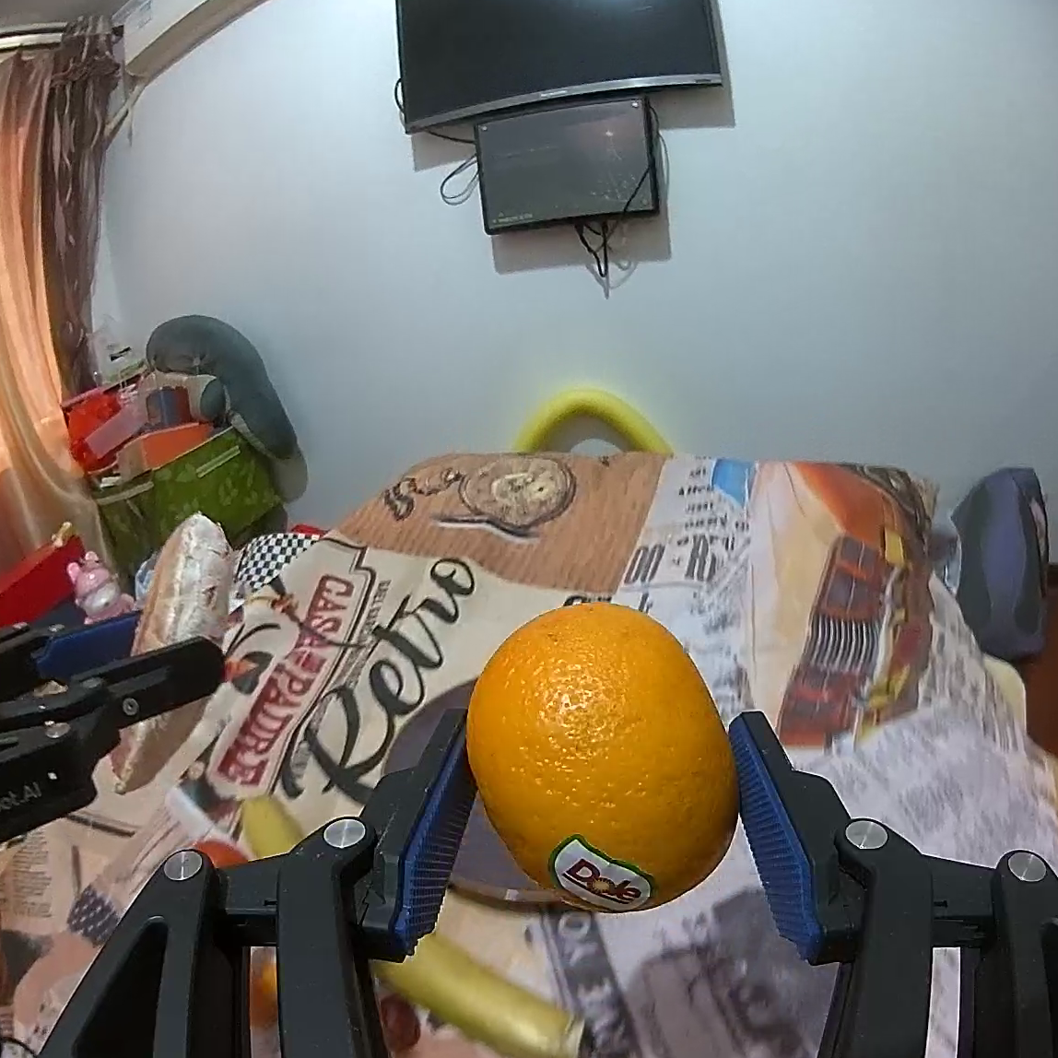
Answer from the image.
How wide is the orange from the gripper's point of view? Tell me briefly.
That'd be about 4.6 cm.

